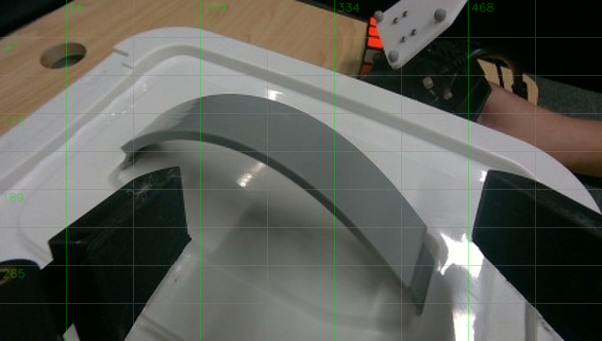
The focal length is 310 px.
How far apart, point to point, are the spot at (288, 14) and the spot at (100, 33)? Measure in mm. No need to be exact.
247 millimetres
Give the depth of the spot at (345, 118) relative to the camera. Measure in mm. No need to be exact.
187 millimetres
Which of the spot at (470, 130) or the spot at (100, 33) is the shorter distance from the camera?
The spot at (470, 130)
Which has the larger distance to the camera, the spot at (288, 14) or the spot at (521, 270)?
The spot at (288, 14)
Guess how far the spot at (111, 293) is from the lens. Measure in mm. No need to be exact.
60 millimetres
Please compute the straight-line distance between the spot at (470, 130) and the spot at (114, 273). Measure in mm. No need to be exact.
180 millimetres
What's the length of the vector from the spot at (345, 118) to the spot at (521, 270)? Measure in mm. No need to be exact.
129 millimetres
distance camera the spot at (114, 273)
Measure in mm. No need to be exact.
60 millimetres
